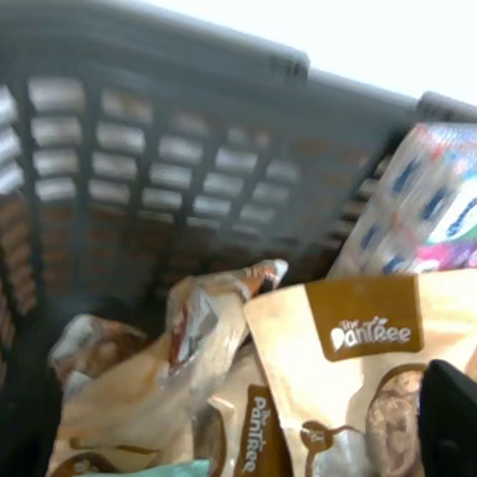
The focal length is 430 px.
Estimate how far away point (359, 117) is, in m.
0.253
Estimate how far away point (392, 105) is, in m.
0.256
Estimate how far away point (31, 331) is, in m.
0.325
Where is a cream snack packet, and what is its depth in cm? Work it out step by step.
Pixel: (129, 411)
Edge pixels: (91, 454), (271, 261)
Size in pixels = √((271 − 91)² + (454 − 261)²) = 264 px
Real size ≈ 17.2 cm
Distance from the camera = focal length × real size / size in pixels = 430 × 17.2 / 264 = 28.0 cm
